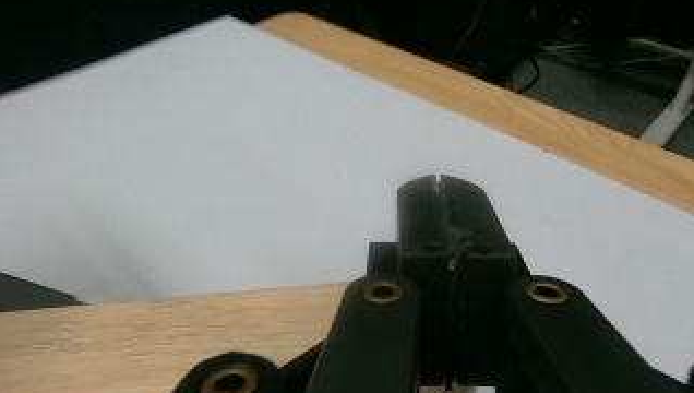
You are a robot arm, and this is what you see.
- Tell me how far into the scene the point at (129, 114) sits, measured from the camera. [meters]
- about 0.415 m
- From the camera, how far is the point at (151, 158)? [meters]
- about 0.368 m
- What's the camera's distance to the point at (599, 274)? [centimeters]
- about 26.6 cm
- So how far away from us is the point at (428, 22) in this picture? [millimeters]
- about 1426 mm
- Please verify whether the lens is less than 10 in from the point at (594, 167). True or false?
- false
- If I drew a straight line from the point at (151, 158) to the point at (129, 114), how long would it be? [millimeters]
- about 72 mm
